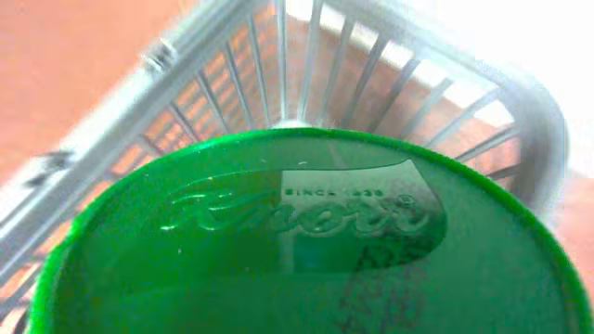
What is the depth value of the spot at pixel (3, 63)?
The depth is 0.517 m.

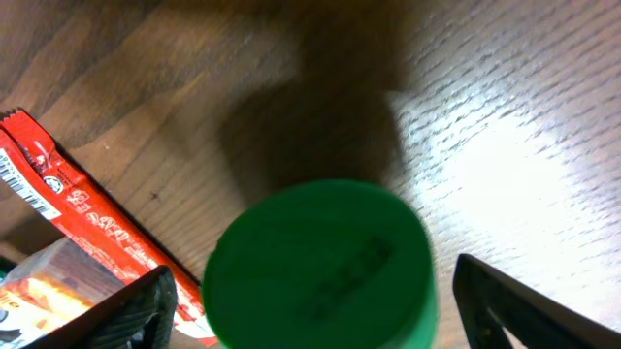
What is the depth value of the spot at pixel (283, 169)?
The depth is 0.116 m.

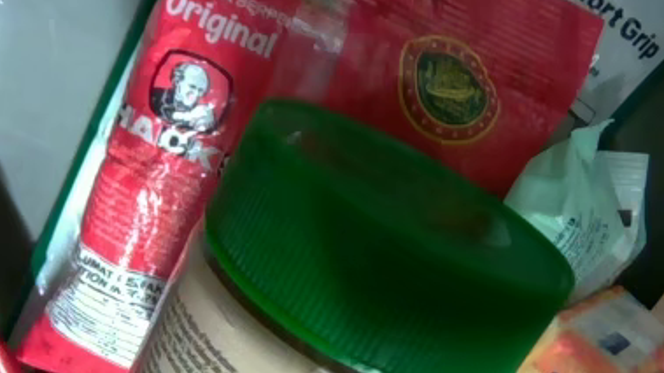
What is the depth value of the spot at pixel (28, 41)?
The depth is 0.161 m.

